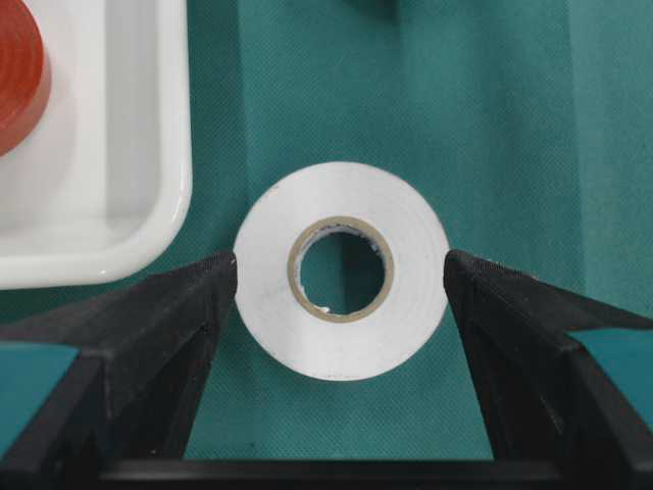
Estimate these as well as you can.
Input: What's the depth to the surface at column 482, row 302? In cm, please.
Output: The picture puts the surface at column 482, row 302 at a depth of 13.5 cm.
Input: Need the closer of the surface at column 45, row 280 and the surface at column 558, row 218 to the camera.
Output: Out of the surface at column 45, row 280 and the surface at column 558, row 218, closest to the camera is the surface at column 45, row 280.
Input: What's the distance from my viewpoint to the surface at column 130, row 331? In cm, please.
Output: The camera is separated from the surface at column 130, row 331 by 10.3 cm.
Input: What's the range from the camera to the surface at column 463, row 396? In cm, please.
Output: The surface at column 463, row 396 sits 23.2 cm from the camera.
